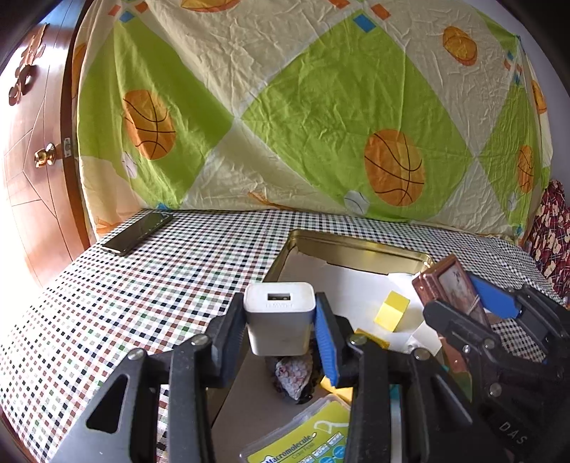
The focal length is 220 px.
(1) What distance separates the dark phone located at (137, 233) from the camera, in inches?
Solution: 13.6
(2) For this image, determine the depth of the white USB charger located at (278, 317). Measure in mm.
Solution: 107
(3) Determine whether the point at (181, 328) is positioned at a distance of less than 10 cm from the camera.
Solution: no
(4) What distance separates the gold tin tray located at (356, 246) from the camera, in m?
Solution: 0.272
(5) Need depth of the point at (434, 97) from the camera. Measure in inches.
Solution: 11.2
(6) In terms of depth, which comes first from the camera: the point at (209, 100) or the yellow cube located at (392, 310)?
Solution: yellow cube located at (392, 310)
